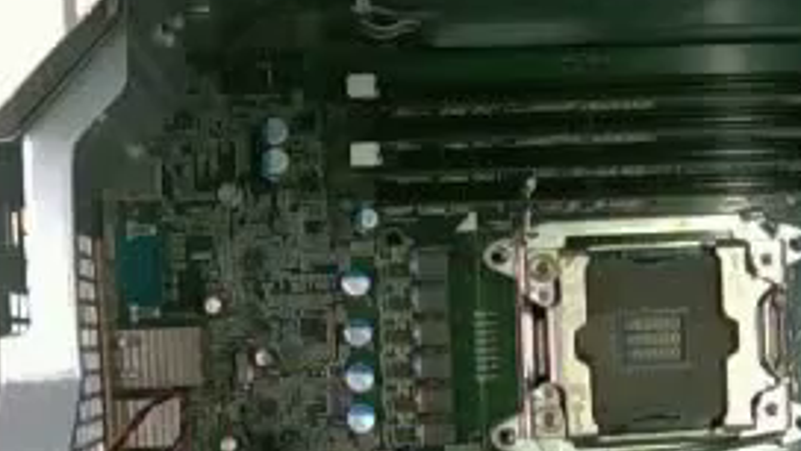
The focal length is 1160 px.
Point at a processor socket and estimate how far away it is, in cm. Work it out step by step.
Pixel: (652, 319)
Endpoints: (522, 342), (784, 333)
Span in the image = √((784 - 522)² + (342 - 333)²) = 262 px
Actual span ≈ 8.2 cm
Distance from the camera = focal length · actual span / span in the image = 1160 · 8.2 / 262 = 36.3 cm
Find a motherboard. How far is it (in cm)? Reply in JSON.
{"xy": [599, 414], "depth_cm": 36.0}
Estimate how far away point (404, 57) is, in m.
0.35
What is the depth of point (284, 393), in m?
0.36
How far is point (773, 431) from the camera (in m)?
0.36
